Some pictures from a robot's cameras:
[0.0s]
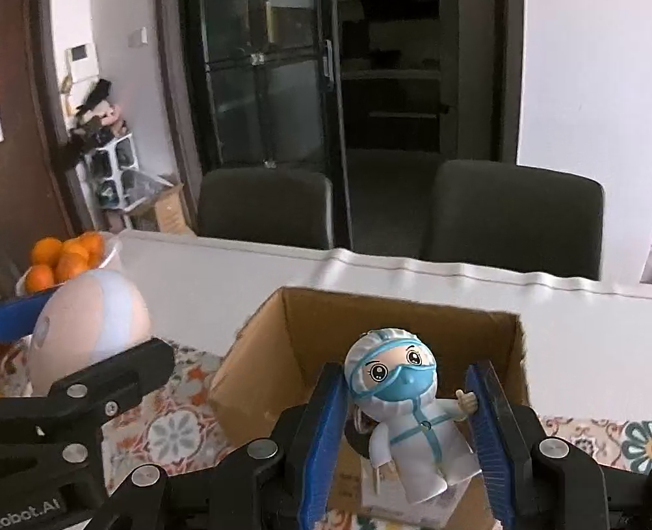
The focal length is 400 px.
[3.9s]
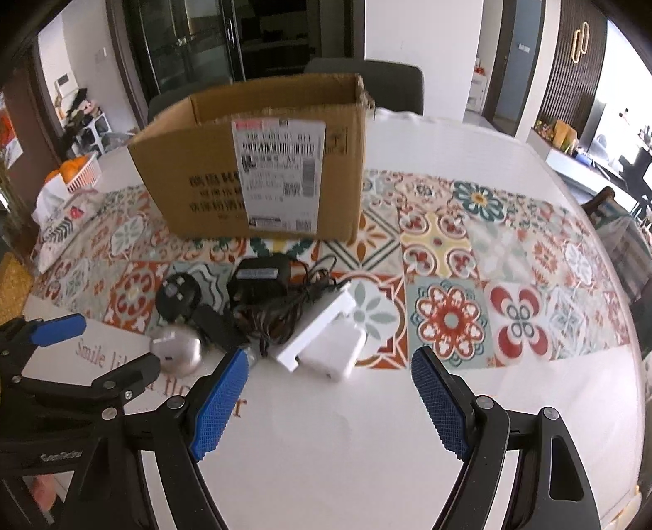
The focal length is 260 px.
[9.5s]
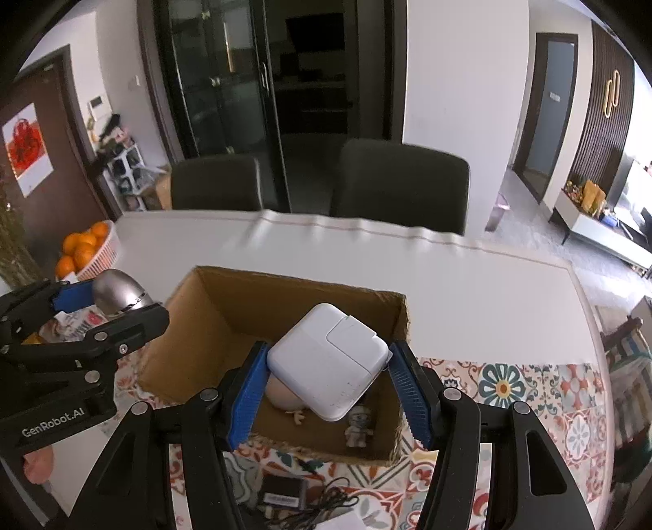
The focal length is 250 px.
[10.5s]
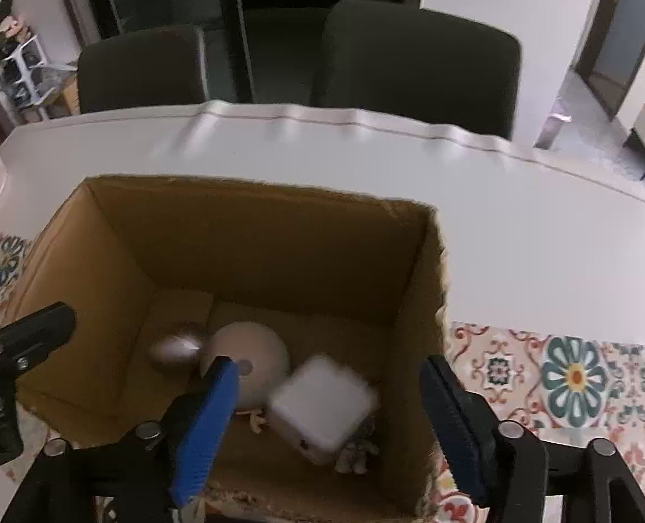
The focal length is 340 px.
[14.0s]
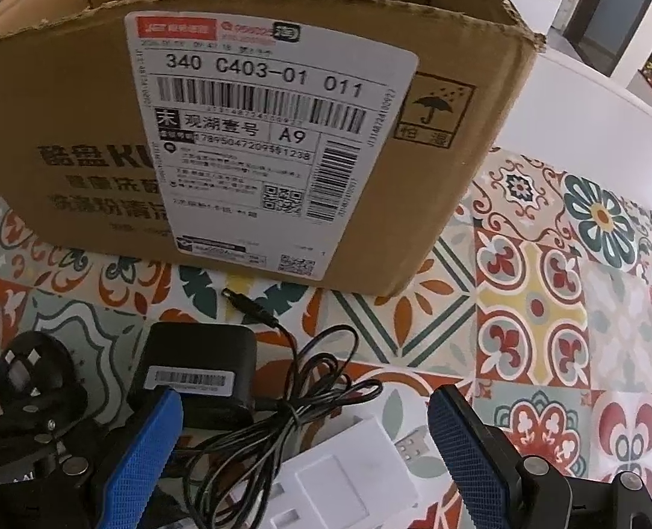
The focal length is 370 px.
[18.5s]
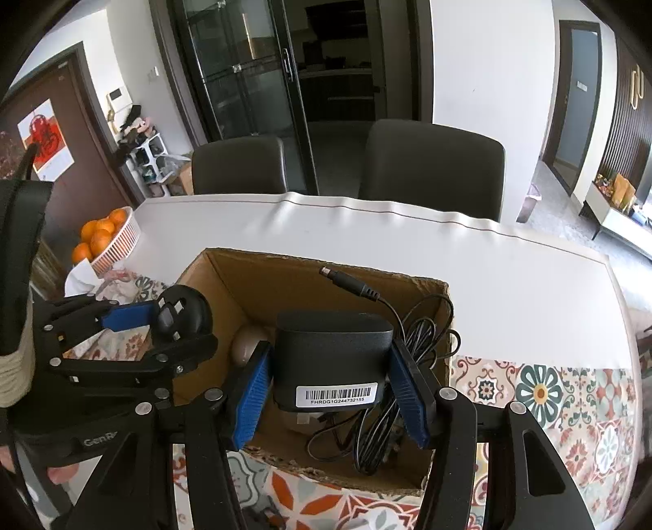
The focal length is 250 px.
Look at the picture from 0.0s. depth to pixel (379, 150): 3485 mm
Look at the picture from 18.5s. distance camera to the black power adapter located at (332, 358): 101 mm
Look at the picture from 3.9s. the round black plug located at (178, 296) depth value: 223 mm
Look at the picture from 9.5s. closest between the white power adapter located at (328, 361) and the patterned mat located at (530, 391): the white power adapter
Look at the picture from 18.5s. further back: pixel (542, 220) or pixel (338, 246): pixel (542, 220)
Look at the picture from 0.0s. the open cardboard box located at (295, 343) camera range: 431 mm
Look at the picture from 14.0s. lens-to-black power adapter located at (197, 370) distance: 143 mm
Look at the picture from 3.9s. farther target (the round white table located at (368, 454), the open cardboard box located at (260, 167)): the open cardboard box
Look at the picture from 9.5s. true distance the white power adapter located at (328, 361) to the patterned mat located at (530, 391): 383 mm
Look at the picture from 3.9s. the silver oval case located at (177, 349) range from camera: 187 mm
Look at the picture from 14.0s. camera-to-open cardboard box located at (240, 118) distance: 101 mm
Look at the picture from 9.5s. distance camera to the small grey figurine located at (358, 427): 254 mm
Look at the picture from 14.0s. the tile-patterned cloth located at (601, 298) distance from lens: 219 mm
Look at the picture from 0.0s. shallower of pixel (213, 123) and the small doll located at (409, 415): the small doll located at (409, 415)
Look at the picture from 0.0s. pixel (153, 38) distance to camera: 1597 mm
